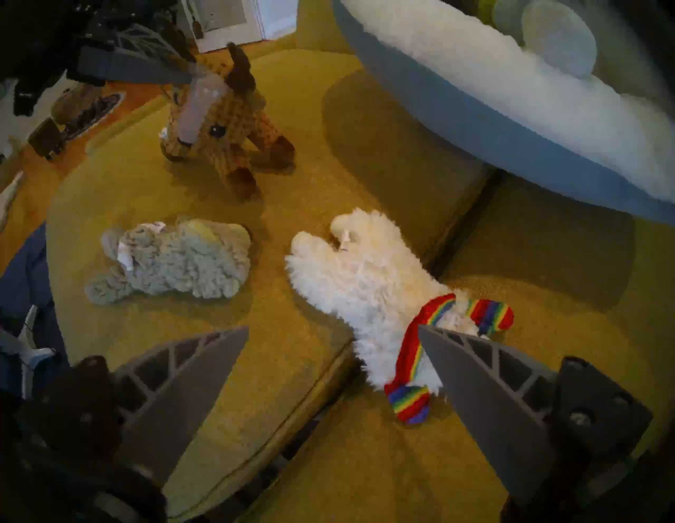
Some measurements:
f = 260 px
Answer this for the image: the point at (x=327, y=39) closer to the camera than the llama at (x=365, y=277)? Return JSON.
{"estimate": false}
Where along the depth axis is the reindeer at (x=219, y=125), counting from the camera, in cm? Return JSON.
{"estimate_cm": 19}
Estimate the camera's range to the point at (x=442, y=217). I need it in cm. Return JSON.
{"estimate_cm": 26}
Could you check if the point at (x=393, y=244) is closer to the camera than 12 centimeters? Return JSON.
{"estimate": false}
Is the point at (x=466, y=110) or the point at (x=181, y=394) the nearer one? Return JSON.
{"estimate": "point at (x=181, y=394)"}
